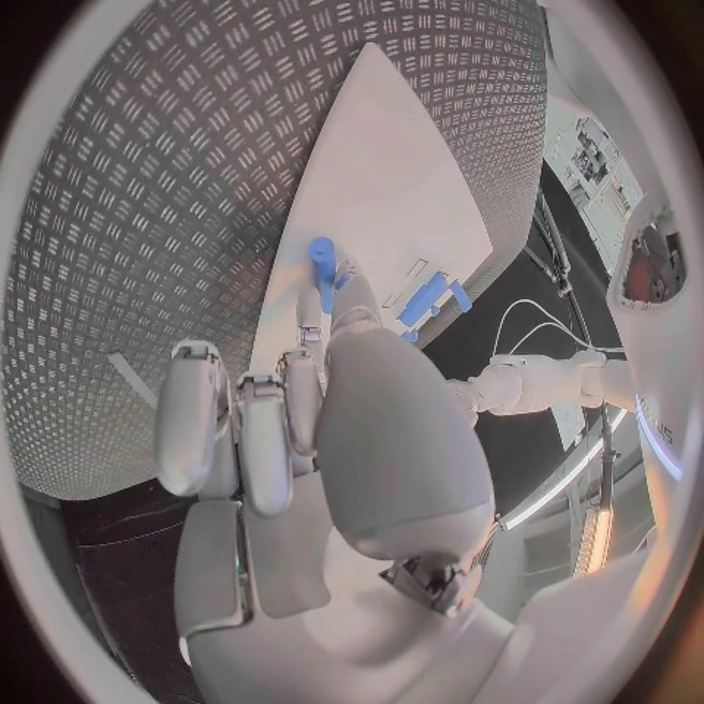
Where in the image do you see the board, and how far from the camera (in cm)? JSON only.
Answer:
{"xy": [396, 175], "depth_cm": 9.4}

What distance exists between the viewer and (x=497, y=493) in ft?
2.691

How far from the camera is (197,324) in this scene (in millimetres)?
102

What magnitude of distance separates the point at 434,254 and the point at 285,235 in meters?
0.162

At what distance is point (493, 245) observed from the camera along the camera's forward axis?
0.921 ft

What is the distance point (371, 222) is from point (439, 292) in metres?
0.114

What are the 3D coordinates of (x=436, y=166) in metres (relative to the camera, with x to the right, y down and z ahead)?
(0.059, -0.096, 0.099)

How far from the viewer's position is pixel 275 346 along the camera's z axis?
0.537 ft

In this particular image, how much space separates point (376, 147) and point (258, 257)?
0.248 feet

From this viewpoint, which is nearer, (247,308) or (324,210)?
(324,210)

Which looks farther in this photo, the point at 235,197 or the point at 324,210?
the point at 324,210

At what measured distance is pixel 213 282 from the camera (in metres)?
0.090

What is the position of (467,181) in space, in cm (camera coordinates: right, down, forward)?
(10.2, -11.5, 12.4)

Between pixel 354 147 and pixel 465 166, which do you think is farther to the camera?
pixel 465 166

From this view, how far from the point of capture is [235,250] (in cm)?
8.5

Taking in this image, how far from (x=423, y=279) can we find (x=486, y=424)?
3.513 ft

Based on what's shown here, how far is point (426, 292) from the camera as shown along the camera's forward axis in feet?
0.634

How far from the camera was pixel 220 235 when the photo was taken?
0.075 meters
